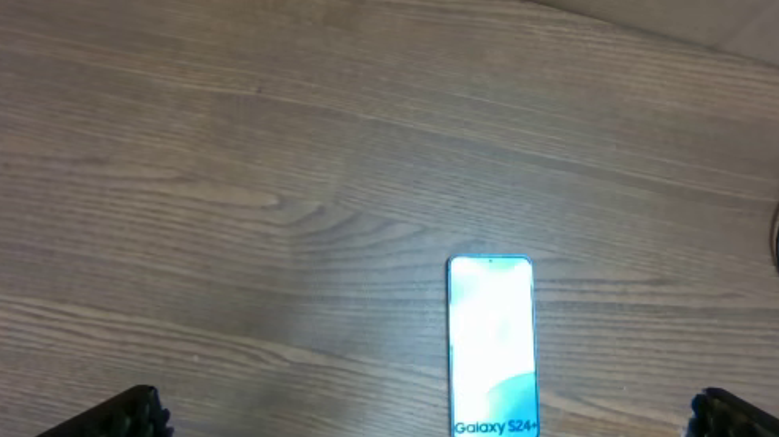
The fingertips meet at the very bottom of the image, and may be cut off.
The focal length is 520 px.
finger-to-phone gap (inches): 14
